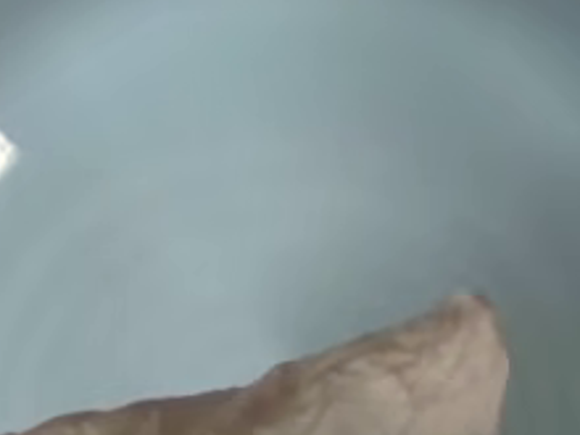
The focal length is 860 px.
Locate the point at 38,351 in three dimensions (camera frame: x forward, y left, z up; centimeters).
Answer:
(14.2, 4.1, -2.2)

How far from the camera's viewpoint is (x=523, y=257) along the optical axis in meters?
0.136

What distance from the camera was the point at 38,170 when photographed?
5.28 inches

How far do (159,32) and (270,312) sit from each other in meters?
0.047

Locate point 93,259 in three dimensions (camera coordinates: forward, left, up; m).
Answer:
(0.138, 0.031, -0.007)

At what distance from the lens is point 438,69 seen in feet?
0.424

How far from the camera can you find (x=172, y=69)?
129 millimetres

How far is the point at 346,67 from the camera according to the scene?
0.423 ft

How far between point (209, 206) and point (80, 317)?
2.8cm

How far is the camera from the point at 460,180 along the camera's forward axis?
0.133m

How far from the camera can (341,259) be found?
0.137 meters

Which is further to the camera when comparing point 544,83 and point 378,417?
point 544,83

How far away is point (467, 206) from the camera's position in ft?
0.440

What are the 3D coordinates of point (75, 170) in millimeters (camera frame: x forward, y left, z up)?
(134, 33, 7)

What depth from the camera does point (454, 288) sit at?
13.8 centimetres

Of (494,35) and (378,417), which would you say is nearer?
(378,417)

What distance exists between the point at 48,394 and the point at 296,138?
6.0cm

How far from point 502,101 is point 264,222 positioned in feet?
0.135
